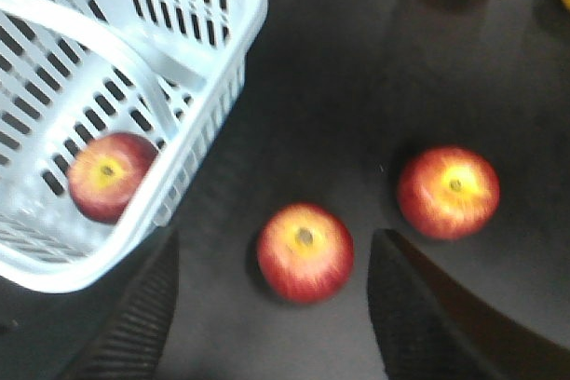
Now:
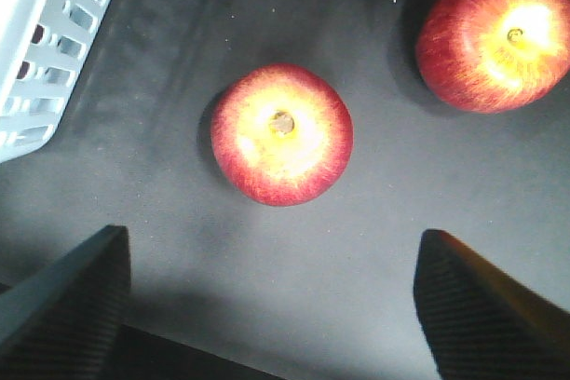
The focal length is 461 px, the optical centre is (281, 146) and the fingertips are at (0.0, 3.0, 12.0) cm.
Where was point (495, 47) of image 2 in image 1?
[441, 191]
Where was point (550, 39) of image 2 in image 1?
[478, 187]
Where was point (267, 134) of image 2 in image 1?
[295, 244]
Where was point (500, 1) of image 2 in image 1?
[440, 163]
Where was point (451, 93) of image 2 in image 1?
[421, 224]
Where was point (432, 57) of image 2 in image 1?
[405, 200]
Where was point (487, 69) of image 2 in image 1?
[438, 205]
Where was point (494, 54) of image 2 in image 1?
[441, 195]
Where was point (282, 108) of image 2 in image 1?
[304, 227]
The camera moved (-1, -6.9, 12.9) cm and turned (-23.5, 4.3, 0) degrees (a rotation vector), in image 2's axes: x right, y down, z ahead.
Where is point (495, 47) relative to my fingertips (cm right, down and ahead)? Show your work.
Same point in image 1: (441, 191)
Lens distortion: small
Without the rotation = (441, 191) rotated by (23.5, -4.3, 0) degrees = (409, -2)
Disparity in x = 409 - 495 = -86 px
Pixels from centre = 409 - 281 = 128 px
Depth = (focal length · move right - pixels from centre · move ahead) / disparity = (461 · (-1) - 128 · 12.9) / (-86) = (-461 - 1651.2) / (-86) = -2112.2 / (-86) = 24.6 cm
Right of the camera ≈ 11.2 cm
Down from the camera ≈ -5.2 cm
Offset = (right, down, depth) - fingertips = (11.2, -5.2, 24.6) - (0.0, 3.0, 12.0) = (11.2, -8.2, 12.6) cm
Would closing now pinch that exact spot? no
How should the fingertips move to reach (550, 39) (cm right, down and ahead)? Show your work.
Same point in image 1: (478, 187)
Lens distortion: small
Without the rotation = (478, 187) rotated by (23.5, -4.3, 0) degrees = (446, -6)
Disparity in x = 446 - 550 = -104 px
Pixels from centre = 446 - 281 = 165 px
Depth = (focal length · move right - pixels from centre · move ahead) / disparity = (461 · (-1) - 165 · 12.9) / (-104) = (-461 - 2128.5) / (-104) = -2589.5 / (-104) = 24.9 cm
Right of the camera ≈ 14.3 cm
Down from the camera ≈ -5.7 cm
Offset = (right, down, depth) - fingertips = (14.3, -5.7, 24.9) - (0.0, 3.0, 12.0) = (14.3, -8.7, 12.9) cm
Would closing now pinch that exact spot? no
